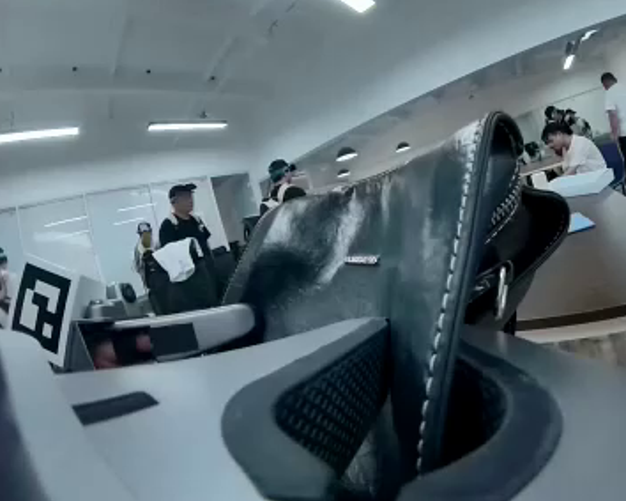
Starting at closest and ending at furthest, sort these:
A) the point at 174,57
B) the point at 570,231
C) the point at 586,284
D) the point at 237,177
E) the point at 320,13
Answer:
1. the point at 586,284
2. the point at 570,231
3. the point at 320,13
4. the point at 174,57
5. the point at 237,177

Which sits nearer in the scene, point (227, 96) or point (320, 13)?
point (320, 13)

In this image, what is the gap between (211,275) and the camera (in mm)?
2078

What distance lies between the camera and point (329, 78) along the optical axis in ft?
12.29

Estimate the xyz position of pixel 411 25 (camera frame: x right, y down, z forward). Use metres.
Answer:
(1.106, -2.927, 2.538)

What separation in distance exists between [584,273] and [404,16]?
3.86 meters

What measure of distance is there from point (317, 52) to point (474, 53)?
262.1 centimetres

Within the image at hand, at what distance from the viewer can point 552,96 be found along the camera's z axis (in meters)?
3.58

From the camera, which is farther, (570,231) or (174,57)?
(174,57)

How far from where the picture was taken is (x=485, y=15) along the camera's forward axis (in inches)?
73.29

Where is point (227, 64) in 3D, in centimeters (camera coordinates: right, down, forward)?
(-157.1, -282.5, 376.5)

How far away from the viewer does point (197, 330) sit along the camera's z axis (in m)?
0.20

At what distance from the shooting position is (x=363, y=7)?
1826mm

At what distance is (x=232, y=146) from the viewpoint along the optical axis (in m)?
5.48

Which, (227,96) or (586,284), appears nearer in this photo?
(586,284)

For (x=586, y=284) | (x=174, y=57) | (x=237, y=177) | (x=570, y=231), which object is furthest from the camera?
(x=237, y=177)

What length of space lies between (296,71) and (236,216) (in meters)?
3.28

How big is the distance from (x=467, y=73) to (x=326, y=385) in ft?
11.52

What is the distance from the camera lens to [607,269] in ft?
1.10

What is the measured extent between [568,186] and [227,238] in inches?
231.05

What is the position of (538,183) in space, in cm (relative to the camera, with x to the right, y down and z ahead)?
(92.5, -24.3, 82.2)

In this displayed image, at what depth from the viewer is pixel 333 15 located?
112.27 inches

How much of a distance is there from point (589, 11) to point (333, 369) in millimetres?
3786
